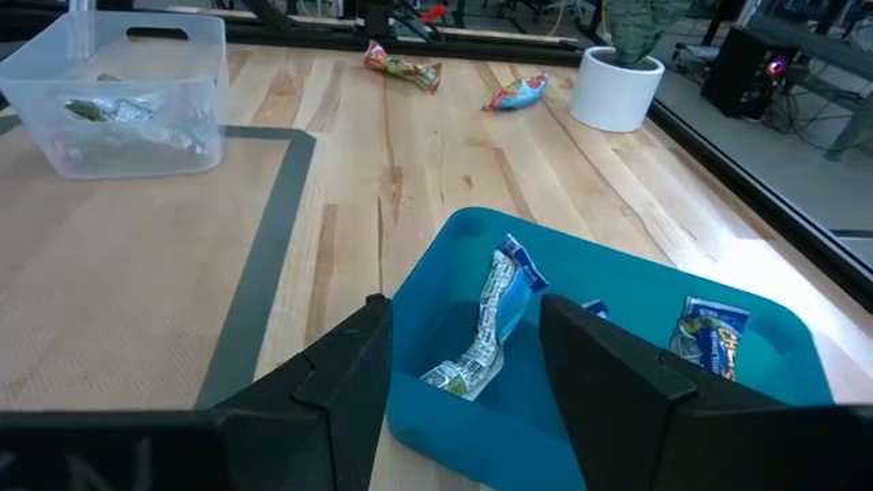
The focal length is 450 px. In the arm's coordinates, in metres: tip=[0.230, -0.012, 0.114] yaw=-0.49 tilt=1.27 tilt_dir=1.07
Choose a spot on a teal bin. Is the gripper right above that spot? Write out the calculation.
Teal bin: at (495, 437)
Where the gripper would land: below the picture
Offset right in the picture ~ 0.020 m
Offset up in the picture ~ 0.016 m
Picture right, in the arm's axes = (cos(yaw), sin(yaw)) = (cos(-0.49), sin(-0.49)) = (0.882, -0.471)
Picture up, in the arm's axes = (-sin(yaw), cos(yaw)) = (0.471, 0.882)
Move = offset right * picture right + offset up * picture up = 0.020 * (0.882, -0.471) + 0.016 * (0.471, 0.882) = (0.025, 0.005) m
New position = tip + move = (0.230, -0.012) + (0.025, 0.005) = (0.255, -0.007) m
Length of the move = sqrt(0.025**2 + 0.005**2) = 0.025 m
Lined up (within 0.02 m)? 0.025 >= 0.02, so no
